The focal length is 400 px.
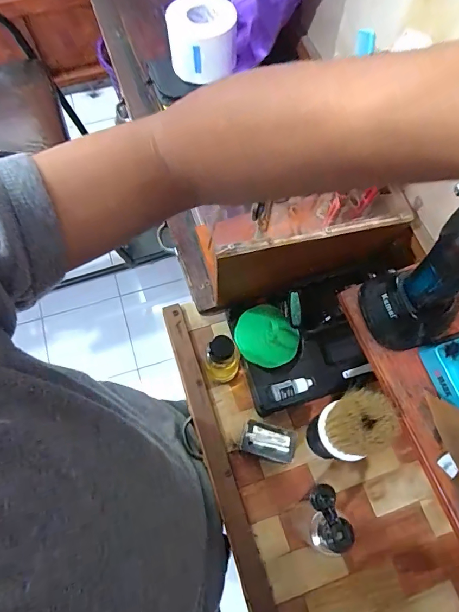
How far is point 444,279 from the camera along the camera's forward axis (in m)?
0.312

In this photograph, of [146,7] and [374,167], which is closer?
[374,167]

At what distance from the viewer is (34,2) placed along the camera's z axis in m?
1.669

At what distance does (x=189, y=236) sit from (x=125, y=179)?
33.0 centimetres

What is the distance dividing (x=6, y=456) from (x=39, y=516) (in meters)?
0.033

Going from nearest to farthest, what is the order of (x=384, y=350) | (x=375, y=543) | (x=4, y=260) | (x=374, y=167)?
(x=374, y=167), (x=4, y=260), (x=384, y=350), (x=375, y=543)

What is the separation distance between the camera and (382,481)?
0.452 meters

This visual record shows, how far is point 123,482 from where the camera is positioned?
25.0cm

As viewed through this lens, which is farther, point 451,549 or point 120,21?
point 120,21

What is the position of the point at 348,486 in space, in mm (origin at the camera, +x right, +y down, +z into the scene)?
(133, 201, 445)

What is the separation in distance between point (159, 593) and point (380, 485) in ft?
0.957

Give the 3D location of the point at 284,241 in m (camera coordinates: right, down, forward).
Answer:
(0.054, -0.064, 0.398)

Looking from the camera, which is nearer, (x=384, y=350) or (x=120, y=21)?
(x=384, y=350)

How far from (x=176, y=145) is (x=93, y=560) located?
0.743 feet

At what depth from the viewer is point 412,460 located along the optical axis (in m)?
0.461

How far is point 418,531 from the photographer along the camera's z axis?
434 mm

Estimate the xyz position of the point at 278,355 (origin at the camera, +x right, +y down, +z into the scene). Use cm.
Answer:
(5.8, 5.9, 47.9)

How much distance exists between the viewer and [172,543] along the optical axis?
29.4cm

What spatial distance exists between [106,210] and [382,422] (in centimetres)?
27.2

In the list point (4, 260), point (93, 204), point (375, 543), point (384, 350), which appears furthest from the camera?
point (375, 543)

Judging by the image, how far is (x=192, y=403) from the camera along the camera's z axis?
47.0 cm

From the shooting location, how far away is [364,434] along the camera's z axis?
33.1 cm

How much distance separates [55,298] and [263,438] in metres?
1.339
